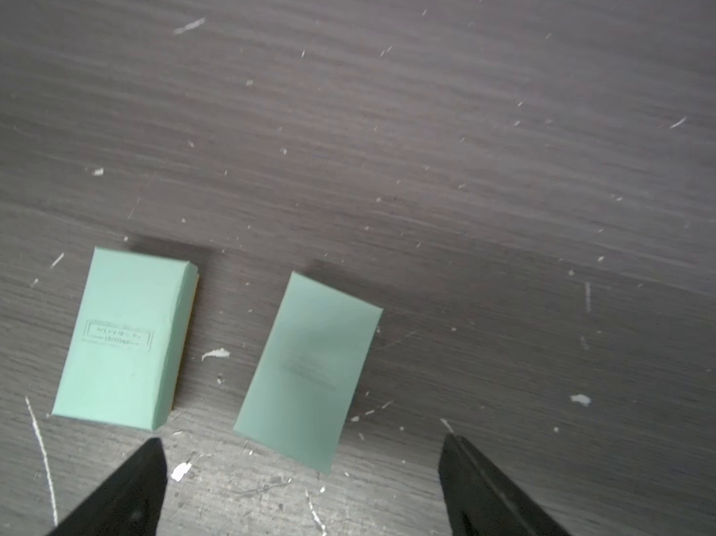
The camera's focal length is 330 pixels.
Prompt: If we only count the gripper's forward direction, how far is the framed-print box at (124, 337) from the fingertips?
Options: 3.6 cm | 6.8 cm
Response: 6.8 cm

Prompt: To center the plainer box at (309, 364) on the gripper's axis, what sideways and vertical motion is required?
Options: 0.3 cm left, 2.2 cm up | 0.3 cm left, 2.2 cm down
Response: 0.3 cm left, 2.2 cm down

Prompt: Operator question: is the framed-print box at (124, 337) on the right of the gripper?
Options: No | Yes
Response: No

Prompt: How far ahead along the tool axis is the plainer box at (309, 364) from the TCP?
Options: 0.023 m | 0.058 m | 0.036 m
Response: 0.058 m

